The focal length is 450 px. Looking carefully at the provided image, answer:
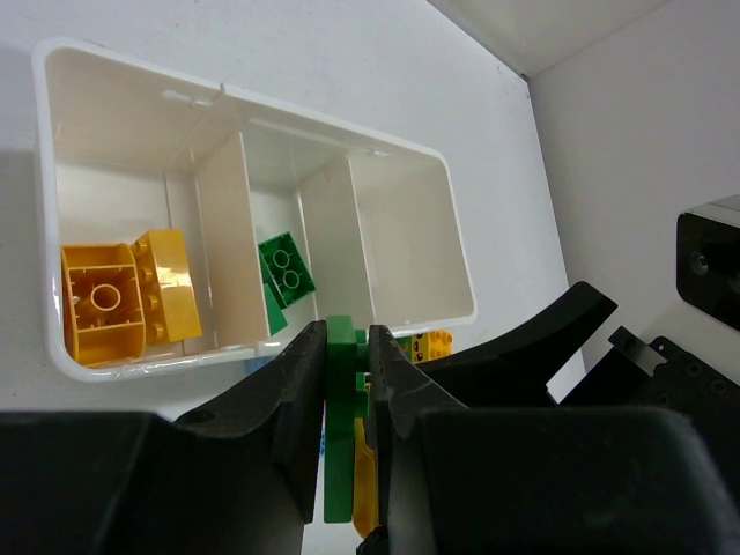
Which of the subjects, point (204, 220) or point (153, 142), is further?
point (204, 220)

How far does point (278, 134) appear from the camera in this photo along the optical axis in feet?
0.919

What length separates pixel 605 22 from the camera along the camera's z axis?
73.9cm

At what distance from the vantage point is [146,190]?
0.930 ft

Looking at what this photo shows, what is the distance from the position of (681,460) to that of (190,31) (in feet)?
1.304

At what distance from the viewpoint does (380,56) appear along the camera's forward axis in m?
0.506

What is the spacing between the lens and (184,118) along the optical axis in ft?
0.805

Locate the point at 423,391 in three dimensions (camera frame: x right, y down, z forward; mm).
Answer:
(10, 21, 89)

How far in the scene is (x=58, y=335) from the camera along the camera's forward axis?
0.524 feet

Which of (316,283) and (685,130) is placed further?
(685,130)

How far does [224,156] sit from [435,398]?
239 millimetres

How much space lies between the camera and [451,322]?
32.9 cm

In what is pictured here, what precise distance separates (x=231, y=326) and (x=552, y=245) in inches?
23.53

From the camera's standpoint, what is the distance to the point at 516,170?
69.8 centimetres

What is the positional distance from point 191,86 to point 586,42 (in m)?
0.795

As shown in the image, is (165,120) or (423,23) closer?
(165,120)

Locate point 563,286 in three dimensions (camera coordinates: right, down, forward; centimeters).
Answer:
(30.9, 0.3, 72.9)
